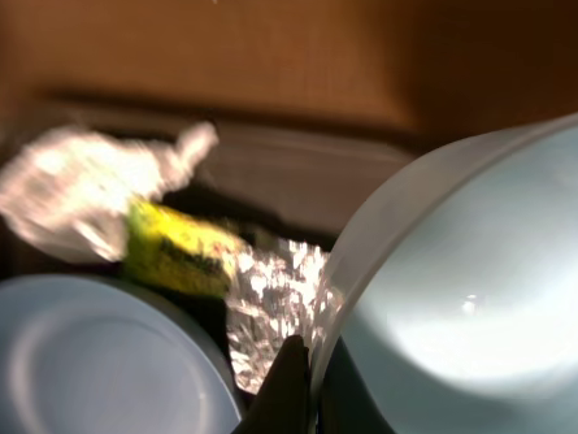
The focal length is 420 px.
Prompt: Of the point at (576,325) and the point at (37,202), which is a longer way from the camera?
Response: point at (37,202)

Prompt: Guess how far the point at (166,37) is from the lens. Measure in inches.
Response: 9.8

Prompt: How far does the point at (342,27) lie from the point of view of this shot, in inches?
Response: 9.2

